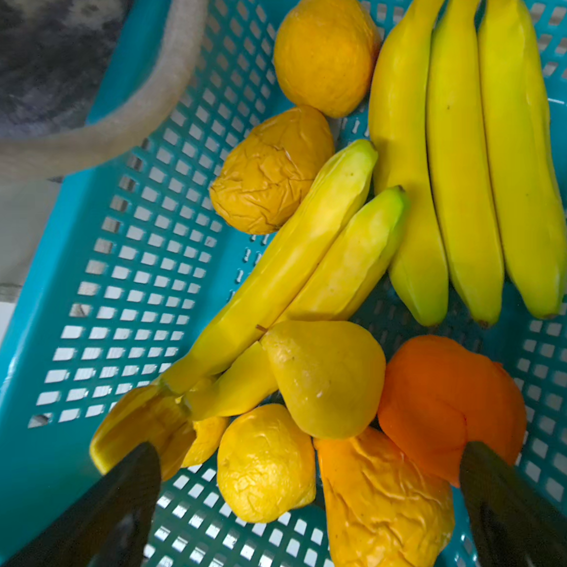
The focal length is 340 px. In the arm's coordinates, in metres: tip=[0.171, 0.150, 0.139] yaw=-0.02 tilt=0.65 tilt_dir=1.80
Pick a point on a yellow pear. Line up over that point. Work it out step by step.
Yellow pear: pixel (326, 378)
Going straight down, the gripper lands at: (330, 412)
Gap right in the image ≈ -0.002 m
Gap up in the image ≈ 0.014 m
Image right, in the arm's axes = (cos(yaw), sin(yaw)) = (cos(-0.02), sin(-0.02)) = (1.000, -0.020)
Image up, in the arm's axes = (-sin(yaw), cos(yaw)) = (0.020, 1.000)
Move = gap right * image right + gap up * image up = -0.002 * (1.000, -0.020) + 0.014 * (0.020, 1.000) = (-0.002, 0.014) m
New position = tip + move = (0.171, 0.150) + (-0.002, 0.014) = (0.169, 0.164) m
Length of the move = sqrt((-0.002)^2 + 0.014^2) = 0.014 m
Lined up before moving (within 0.02 m)? 0.014 < 0.02, so yes
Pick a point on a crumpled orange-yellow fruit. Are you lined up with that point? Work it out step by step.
Crumpled orange-yellow fruit: pixel (386, 501)
Going straight down, the gripper lands at: (330, 412)
Gap right in the image ≈ 0.023 m
Gap up in the image ≈ -0.038 m
Image right, in the arm's axes = (cos(yaw), sin(yaw)) = (cos(-0.02), sin(-0.02)) = (1.000, -0.020)
Image up, in the arm's axes = (-sin(yaw), cos(yaw)) = (0.020, 1.000)
Move = gap right * image right + gap up * image up = 0.023 * (1.000, -0.020) + (-0.038) * (0.020, 1.000) = (0.022, -0.038) m
New position = tip + move = (0.171, 0.150) + (0.022, -0.038) = (0.193, 0.112) m
Length of the move = sqrt(0.022^2 + (-0.038)^2) = 0.044 m
Lined up (within 0.02 m)? 0.044 >= 0.02, so no
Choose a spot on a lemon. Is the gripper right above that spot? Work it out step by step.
Lemon: pixel (266, 463)
Going straight down, the gripper lands at: (330, 412)
Gap right in the image ≈ -0.037 m
Gap up in the image ≈ -0.031 m
Image right, in the arm's axes = (cos(yaw), sin(yaw)) = (cos(-0.02), sin(-0.02)) = (1.000, -0.020)
Image up, in the arm's axes = (-sin(yaw), cos(yaw)) = (0.020, 1.000)
Move = gap right * image right + gap up * image up = -0.037 * (1.000, -0.020) + (-0.031) * (0.020, 1.000) = (-0.038, -0.030) m
New position = tip + move = (0.171, 0.150) + (-0.038, -0.030) = (0.133, 0.120) m
Length of the move = sqrt((-0.038)^2 + (-0.030)^2) = 0.048 m
Lined up (within 0.02 m)? 0.048 >= 0.02, so no
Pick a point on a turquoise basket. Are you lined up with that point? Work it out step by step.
Turquoise basket: pixel (27, 341)
Going straight down, the gripper lands at: (330, 412)
Gap right in the image ≈ -0.133 m
Gap up in the image ≈ 0.029 m
Image right, in the arm's axes = (cos(yaw), sin(yaw)) = (cos(-0.02), sin(-0.02)) = (1.000, -0.020)
Image up, in the arm's axes = (-sin(yaw), cos(yaw)) = (0.020, 1.000)
Move = gap right * image right + gap up * image up = -0.133 * (1.000, -0.020) + 0.029 * (0.020, 1.000) = (-0.132, 0.032) m
New position = tip + move = (0.171, 0.150) + (-0.132, 0.032) = (0.039, 0.182) m
Length of the move = sqrt((-0.132)^2 + 0.032^2) = 0.136 m
Lined up (within 0.02 m)? 0.136 >= 0.02, so no
